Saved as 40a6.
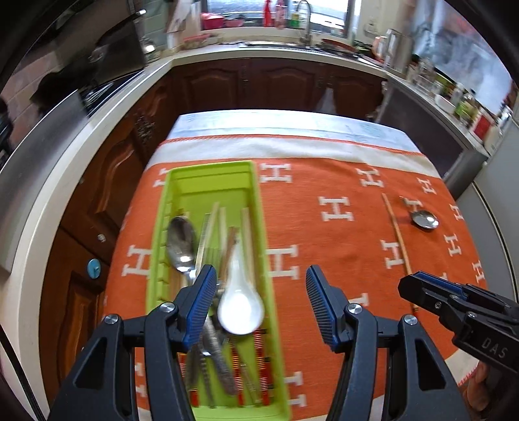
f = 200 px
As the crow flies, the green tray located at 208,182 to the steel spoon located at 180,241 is 4 inches.
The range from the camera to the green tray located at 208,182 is 11 inches.
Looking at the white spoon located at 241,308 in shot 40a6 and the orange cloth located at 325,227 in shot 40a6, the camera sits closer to the white spoon.
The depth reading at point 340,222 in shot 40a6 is 10 inches.
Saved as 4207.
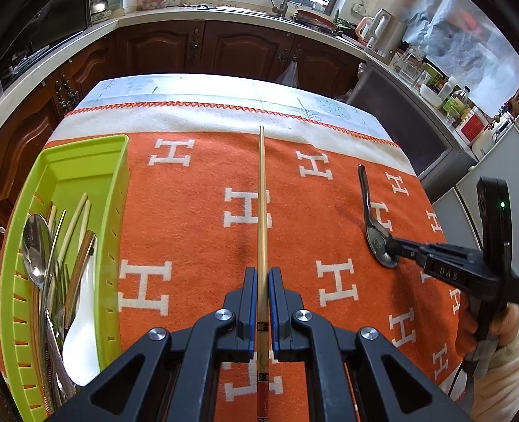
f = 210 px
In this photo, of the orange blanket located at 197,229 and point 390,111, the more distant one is point 390,111.
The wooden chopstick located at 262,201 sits 6 inches from the camera.
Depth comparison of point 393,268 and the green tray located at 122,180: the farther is point 393,268.
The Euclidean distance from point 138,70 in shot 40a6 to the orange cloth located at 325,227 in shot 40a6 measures 36 inches.
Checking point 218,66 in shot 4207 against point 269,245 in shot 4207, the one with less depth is point 269,245 in shot 4207.
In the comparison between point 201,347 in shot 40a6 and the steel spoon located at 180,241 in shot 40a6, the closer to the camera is point 201,347 in shot 40a6.
